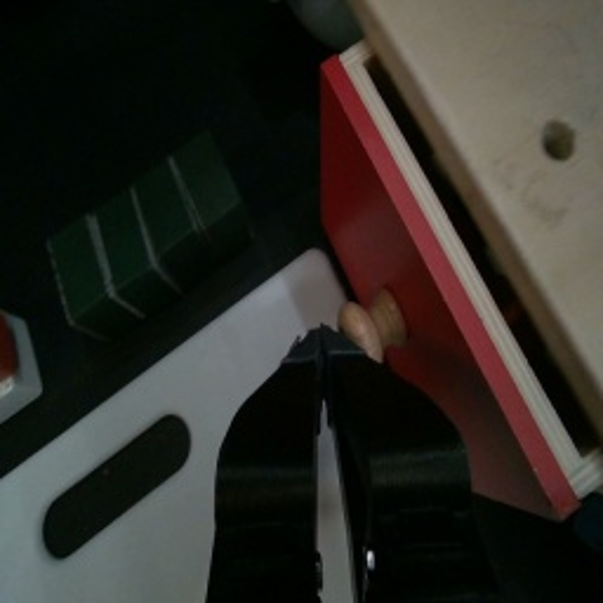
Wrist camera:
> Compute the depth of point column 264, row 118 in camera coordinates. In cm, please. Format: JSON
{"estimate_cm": 23.0}
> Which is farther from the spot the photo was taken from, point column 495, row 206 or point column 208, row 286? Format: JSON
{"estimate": "point column 208, row 286"}
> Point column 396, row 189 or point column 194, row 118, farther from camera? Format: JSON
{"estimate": "point column 194, row 118"}
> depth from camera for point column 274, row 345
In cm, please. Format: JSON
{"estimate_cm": 19.8}
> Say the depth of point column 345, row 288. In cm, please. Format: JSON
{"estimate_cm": 20.2}
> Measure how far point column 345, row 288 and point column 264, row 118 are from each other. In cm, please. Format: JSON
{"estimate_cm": 9.7}
